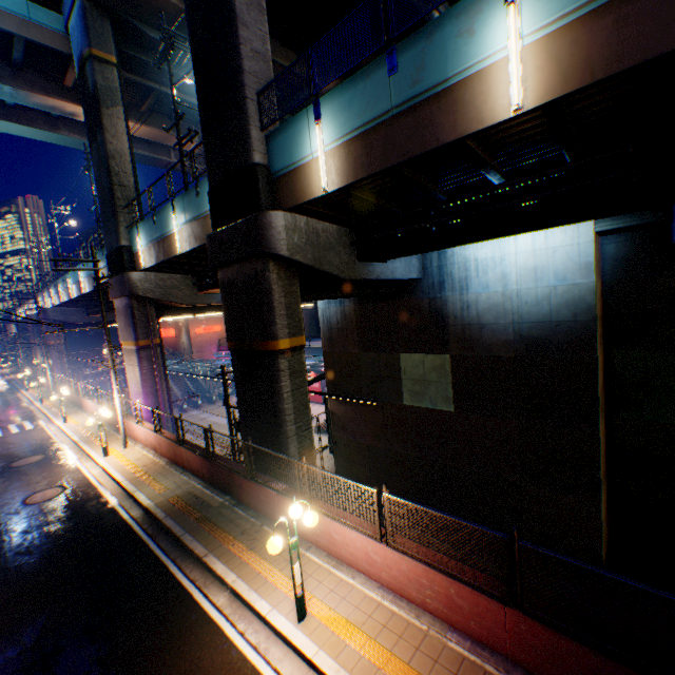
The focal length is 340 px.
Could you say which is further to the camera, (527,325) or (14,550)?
(527,325)

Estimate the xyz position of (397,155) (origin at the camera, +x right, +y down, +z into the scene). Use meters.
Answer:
(1.44, -4.41, 8.17)

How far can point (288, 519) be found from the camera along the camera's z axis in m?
9.30

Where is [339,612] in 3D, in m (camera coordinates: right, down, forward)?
(0.03, 5.50, 6.75)

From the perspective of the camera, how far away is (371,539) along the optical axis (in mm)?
7285

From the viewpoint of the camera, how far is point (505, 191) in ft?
32.1

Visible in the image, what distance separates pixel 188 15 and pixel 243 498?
1691 cm

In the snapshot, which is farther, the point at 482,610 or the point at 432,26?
the point at 432,26

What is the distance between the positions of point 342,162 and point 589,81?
5.50 metres

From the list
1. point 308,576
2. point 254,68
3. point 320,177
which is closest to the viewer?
point 308,576

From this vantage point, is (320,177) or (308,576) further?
(320,177)

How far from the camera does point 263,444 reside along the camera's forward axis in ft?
41.7

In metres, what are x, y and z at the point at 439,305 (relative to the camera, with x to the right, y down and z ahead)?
(5.22, -1.65, 17.31)

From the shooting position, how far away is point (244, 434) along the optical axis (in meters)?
13.5

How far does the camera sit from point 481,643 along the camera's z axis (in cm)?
584

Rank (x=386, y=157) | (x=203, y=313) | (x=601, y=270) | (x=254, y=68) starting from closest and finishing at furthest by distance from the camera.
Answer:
1. (x=386, y=157)
2. (x=254, y=68)
3. (x=601, y=270)
4. (x=203, y=313)

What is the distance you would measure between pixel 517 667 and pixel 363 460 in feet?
56.6

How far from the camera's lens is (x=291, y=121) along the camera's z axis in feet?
33.8

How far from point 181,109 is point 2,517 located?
31.9m

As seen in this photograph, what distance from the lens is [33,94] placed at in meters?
24.0

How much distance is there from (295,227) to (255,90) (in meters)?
4.52

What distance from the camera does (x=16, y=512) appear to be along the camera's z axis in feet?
40.3

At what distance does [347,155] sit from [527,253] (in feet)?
31.1
